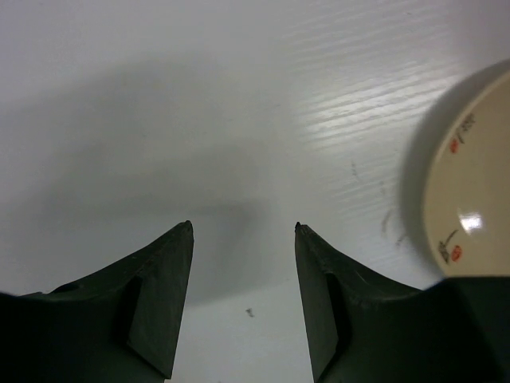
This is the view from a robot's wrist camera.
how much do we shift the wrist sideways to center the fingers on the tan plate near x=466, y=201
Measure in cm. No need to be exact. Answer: right: 13 cm
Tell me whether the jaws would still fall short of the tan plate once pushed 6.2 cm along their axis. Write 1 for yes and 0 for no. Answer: 0
